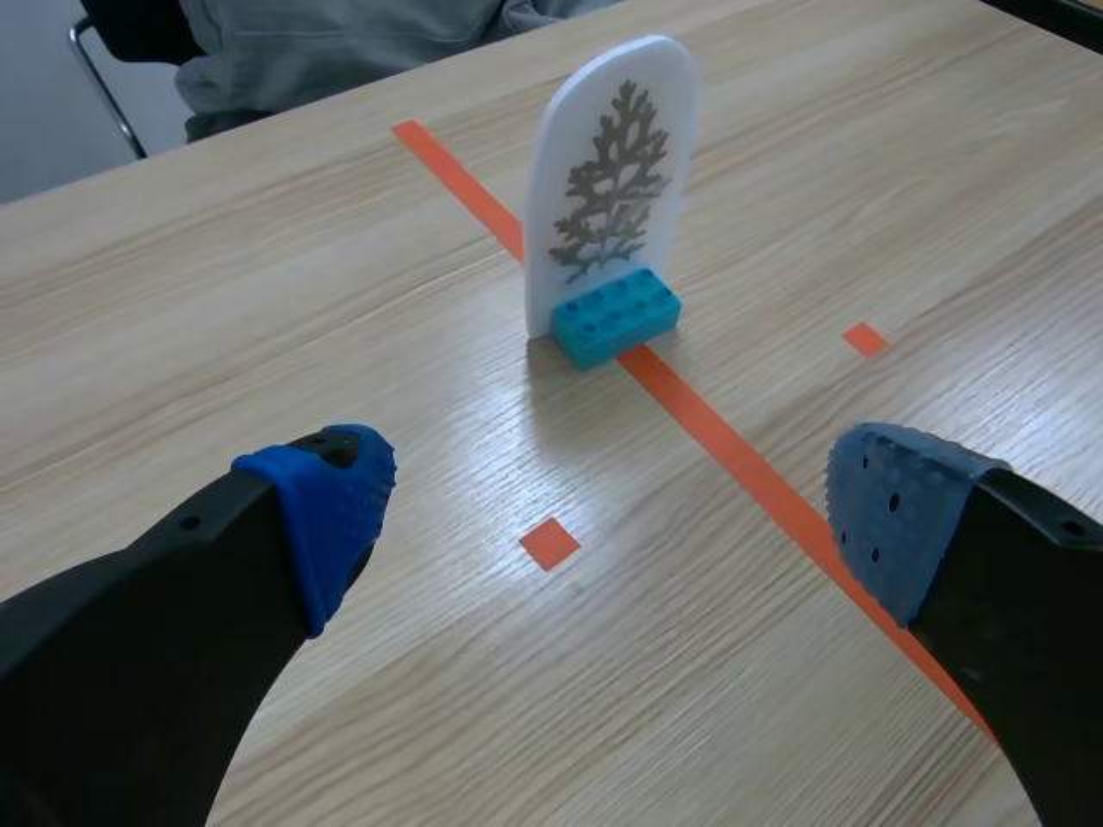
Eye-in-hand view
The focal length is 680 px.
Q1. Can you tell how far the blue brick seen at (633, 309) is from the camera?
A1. 35.4 cm

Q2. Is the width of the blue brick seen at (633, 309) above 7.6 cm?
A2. no

